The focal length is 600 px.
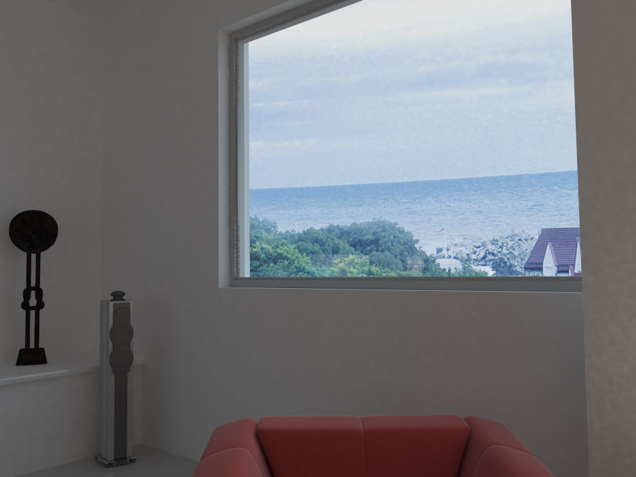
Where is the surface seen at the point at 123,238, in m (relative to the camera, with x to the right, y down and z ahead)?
(-1.57, 0.00, 4.84)

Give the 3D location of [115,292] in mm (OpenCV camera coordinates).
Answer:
(-1413, 378, 4169)

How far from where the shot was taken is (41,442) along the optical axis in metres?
4.00

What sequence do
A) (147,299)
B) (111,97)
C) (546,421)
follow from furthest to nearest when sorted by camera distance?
(111,97)
(147,299)
(546,421)

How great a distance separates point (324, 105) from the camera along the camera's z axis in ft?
12.1

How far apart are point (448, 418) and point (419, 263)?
109cm

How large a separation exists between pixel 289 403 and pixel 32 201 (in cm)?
260

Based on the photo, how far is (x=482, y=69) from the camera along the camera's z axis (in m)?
3.05

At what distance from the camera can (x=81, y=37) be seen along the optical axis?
499 cm

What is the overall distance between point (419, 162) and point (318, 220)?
2.51ft

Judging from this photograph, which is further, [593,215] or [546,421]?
[546,421]

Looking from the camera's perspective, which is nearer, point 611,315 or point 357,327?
point 611,315

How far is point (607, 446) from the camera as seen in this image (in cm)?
232

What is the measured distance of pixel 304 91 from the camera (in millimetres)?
3815

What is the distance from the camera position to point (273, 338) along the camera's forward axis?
374 cm

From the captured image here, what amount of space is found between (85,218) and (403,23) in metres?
3.07

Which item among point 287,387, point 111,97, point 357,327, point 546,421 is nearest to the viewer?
point 546,421

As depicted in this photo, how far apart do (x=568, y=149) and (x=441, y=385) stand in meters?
1.28

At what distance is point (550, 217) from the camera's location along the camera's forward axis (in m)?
2.81

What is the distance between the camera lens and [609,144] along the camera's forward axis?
2.35 metres

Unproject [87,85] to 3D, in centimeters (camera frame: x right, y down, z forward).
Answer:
(-194, -129, 501)

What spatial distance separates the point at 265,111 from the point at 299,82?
34 cm

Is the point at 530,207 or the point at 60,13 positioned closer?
the point at 530,207
